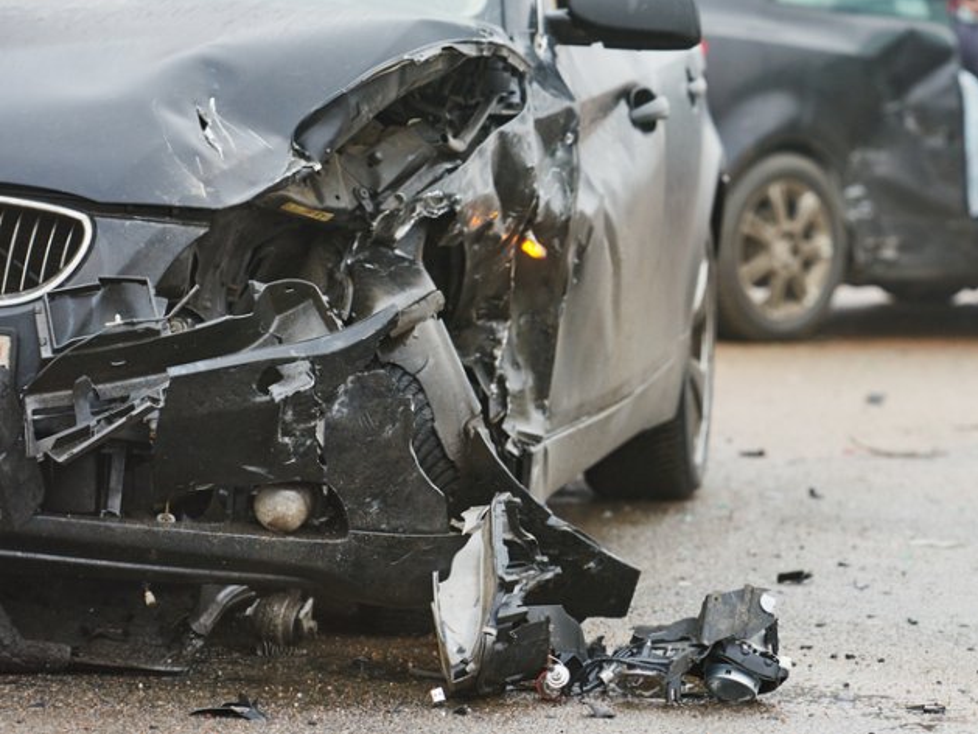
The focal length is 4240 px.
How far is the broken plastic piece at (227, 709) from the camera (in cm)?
775.0
